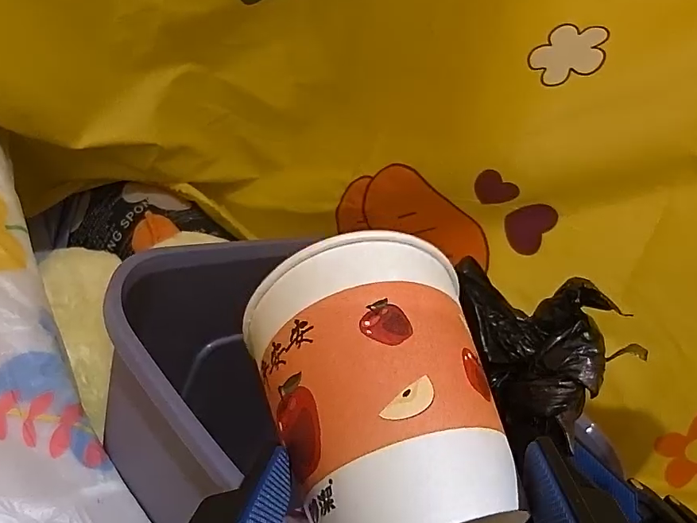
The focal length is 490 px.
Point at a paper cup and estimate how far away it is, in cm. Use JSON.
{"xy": [381, 398], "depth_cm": 10.1}
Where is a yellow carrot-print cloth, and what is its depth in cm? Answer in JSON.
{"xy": [573, 63], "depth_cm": 32.0}
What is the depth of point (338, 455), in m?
0.100
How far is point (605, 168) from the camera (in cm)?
33.9
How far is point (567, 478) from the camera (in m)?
0.094
